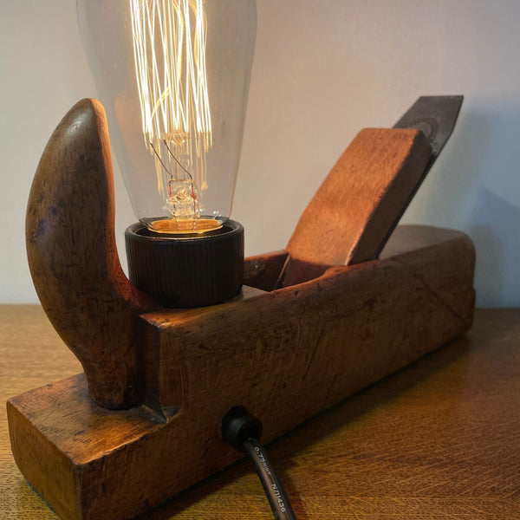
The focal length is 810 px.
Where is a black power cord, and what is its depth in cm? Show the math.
Location: (250, 444)
Edges: (230, 409), (289, 519)
Size in pixels = sqrt((289 - 230)**2 + (519 - 409)**2) = 125 px
Physical size ~ 4.2 cm
Distance = focal length * physical size / size in pixels = 810 * 4.2 / 125 = 27.2 cm
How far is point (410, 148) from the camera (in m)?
0.34
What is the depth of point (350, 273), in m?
0.32
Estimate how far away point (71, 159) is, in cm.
25.1
